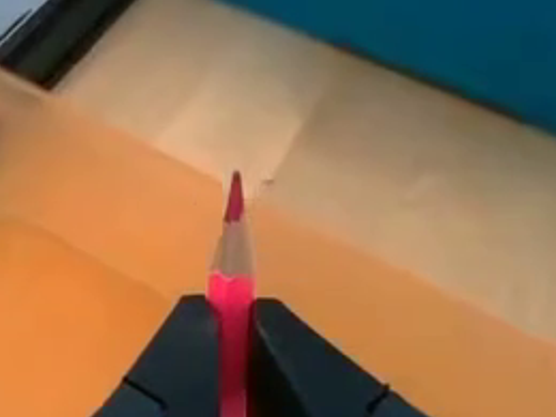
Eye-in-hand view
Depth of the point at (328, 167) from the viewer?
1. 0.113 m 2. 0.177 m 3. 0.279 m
3

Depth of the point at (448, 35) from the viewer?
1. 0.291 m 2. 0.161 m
1

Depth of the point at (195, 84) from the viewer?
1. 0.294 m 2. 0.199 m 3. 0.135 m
1

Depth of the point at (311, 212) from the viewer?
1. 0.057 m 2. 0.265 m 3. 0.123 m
2

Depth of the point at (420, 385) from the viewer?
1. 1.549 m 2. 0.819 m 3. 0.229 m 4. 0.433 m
3

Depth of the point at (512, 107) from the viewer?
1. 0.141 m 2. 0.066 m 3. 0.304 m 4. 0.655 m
3

